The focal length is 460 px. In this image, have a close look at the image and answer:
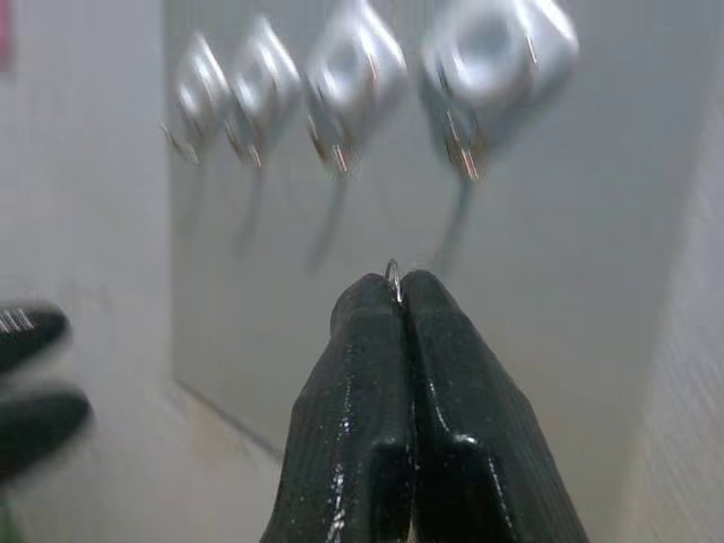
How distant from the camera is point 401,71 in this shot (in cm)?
17.5

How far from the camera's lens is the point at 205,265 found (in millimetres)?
299

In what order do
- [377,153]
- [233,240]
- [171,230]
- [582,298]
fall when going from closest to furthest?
[582,298] → [377,153] → [233,240] → [171,230]

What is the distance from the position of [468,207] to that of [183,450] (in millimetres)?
315

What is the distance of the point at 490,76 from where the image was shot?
0.493ft

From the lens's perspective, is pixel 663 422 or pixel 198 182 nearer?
pixel 663 422

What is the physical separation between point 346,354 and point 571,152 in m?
0.108

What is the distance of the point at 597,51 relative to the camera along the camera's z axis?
0.423 ft

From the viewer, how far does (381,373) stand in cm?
6.3

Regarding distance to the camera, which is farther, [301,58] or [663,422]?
[301,58]

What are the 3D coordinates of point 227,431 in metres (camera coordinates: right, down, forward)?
(-0.088, 0.111, 0.310)

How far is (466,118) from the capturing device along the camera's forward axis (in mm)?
159

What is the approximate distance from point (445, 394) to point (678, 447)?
11.2cm

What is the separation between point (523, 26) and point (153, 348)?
0.356 m

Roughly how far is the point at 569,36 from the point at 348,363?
12.3 cm

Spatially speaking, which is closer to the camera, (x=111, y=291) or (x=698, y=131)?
(x=698, y=131)

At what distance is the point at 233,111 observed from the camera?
0.254m

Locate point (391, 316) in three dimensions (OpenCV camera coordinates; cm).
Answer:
(0.6, 0.8, 7.6)

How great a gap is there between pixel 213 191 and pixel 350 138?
119 millimetres

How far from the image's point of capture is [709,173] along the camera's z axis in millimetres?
117

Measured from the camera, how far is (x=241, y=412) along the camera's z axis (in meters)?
0.294

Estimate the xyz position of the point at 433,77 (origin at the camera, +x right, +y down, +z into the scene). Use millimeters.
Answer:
(28, -69, 166)

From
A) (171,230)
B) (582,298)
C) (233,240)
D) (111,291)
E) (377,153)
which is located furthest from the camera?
(111,291)
